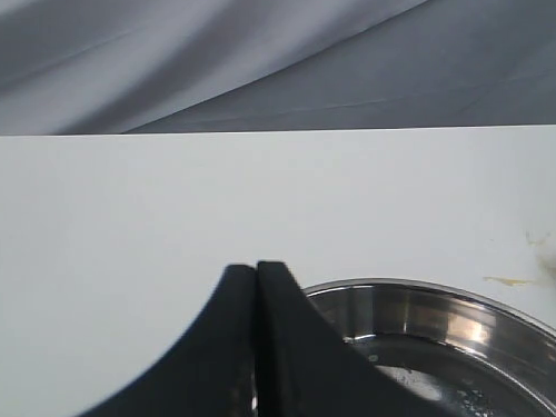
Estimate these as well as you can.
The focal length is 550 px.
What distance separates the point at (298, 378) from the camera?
The point at (298, 378) sits 2.8 inches from the camera.

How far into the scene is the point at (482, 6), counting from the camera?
The scene depth at the point at (482, 6) is 23.5 inches.

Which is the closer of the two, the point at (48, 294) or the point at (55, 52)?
Between the point at (48, 294) and the point at (55, 52), the one that comes first in depth is the point at (48, 294).

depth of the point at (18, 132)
The depth of the point at (18, 132) is 20.4 inches.

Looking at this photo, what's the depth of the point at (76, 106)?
The camera sees the point at (76, 106) at a depth of 20.3 inches.

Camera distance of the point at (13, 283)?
The range from the camera to the point at (13, 283) is 13.3 inches.

